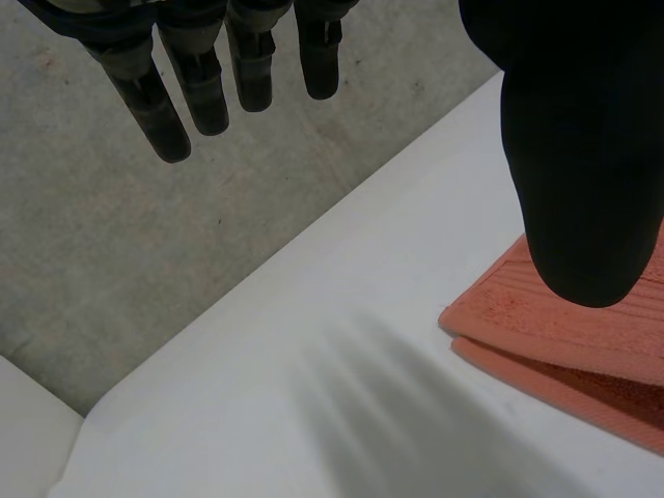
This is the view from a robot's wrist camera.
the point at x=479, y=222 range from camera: 14.9 inches.
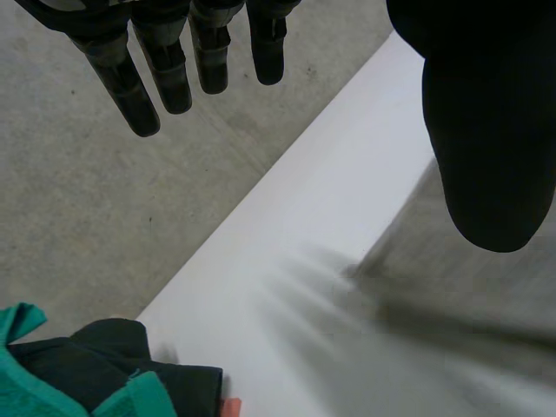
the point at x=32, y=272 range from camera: 20.7 inches.
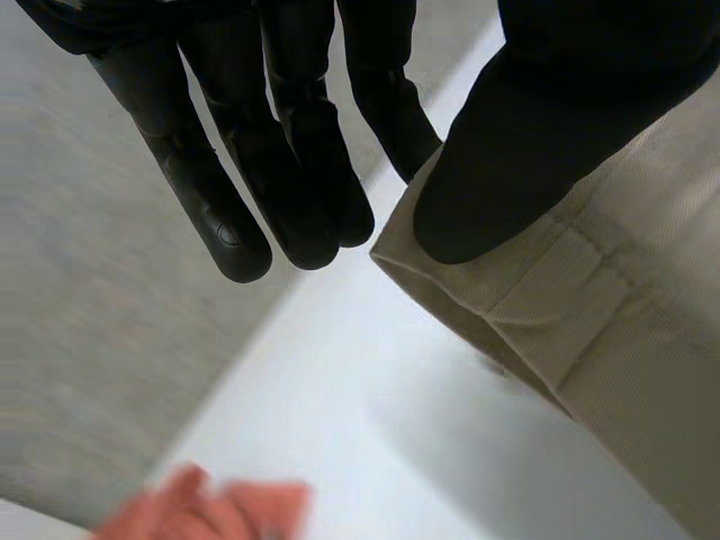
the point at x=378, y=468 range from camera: 12.2 inches.
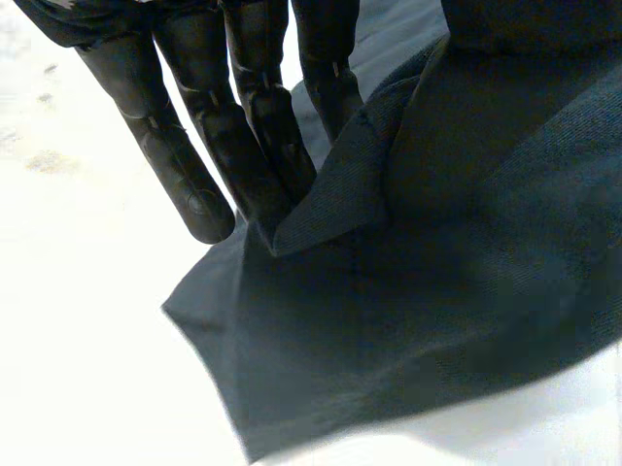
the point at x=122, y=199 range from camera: 21.1 inches.
